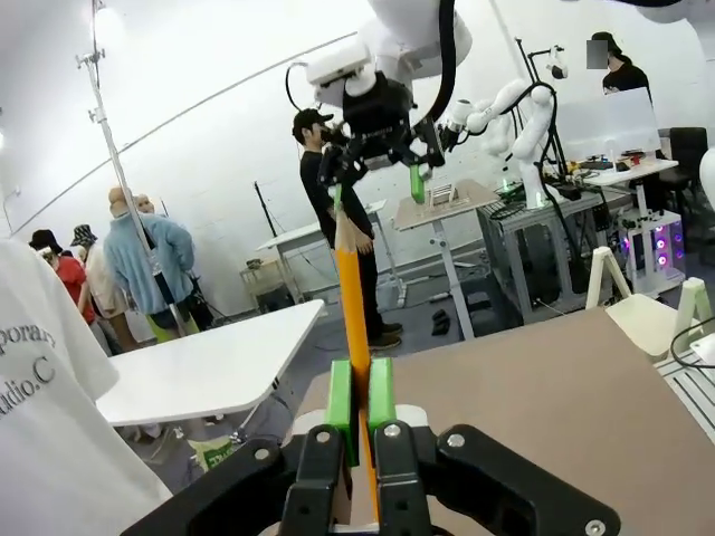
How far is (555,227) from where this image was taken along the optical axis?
2228mm

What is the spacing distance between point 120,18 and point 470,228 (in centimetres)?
522.8

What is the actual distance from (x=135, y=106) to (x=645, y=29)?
5824 millimetres

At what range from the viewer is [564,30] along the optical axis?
3325mm

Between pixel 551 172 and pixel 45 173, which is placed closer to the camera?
pixel 551 172

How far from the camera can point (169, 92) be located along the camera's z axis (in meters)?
4.212

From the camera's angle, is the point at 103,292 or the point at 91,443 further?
the point at 103,292

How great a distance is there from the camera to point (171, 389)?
1.044 m

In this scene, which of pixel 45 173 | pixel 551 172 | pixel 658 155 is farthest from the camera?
pixel 45 173

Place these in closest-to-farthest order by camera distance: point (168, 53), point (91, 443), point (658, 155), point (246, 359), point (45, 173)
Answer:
point (91, 443) < point (246, 359) < point (658, 155) < point (168, 53) < point (45, 173)

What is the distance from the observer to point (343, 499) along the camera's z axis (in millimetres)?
99

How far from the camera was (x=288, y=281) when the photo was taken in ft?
14.946

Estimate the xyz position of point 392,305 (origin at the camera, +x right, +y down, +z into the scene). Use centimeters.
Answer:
(33.0, 29.3, 395.7)

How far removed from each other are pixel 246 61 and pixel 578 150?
3.609 meters

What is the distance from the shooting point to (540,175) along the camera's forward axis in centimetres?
218.8

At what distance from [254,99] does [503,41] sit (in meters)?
2.780

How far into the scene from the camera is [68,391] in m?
0.417

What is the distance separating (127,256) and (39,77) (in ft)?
14.095

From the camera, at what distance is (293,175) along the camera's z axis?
442.0cm

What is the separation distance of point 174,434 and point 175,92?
383.0 cm

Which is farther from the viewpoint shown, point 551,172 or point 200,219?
point 200,219

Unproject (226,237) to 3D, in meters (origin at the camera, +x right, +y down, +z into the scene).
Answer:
(-1.609, -0.464, 4.732)

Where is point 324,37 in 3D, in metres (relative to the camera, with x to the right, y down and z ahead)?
(-0.376, -2.599, 3.898)
